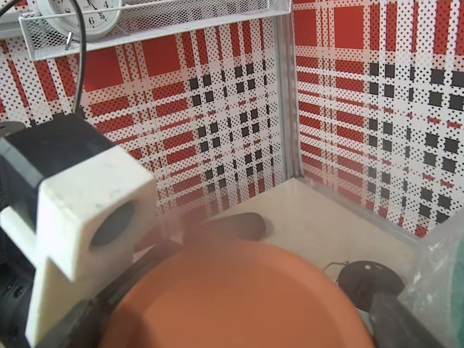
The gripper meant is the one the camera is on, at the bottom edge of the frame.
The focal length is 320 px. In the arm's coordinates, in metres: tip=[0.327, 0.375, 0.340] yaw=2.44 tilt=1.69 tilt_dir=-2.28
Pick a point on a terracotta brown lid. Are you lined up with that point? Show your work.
Terracotta brown lid: at (236, 345)
Spot straight below the gripper: (234, 326)
Gap right in the image ≈ 0.001 m
Gap up in the image ≈ -0.009 m
Image right, in the arm's axes = (cos(yaw), sin(yaw)) = (cos(2.44), sin(2.44)) = (-0.764, 0.645)
Image up, in the arm's axes = (-sin(yaw), cos(yaw)) = (-0.645, -0.764)
Move = gap right × image right + gap up × image up = 0.001 × (-0.764, 0.645) + (-0.009) × (-0.645, -0.764) = (0.005, 0.008) m
New position = tip + move = (0.327, 0.375) + (0.005, 0.008) = (0.332, 0.383) m
Length of the move = √(0.005² + 0.008²) = 0.009 m
Lined up (within 0.02 m)? 0.009 < 0.02, so yes
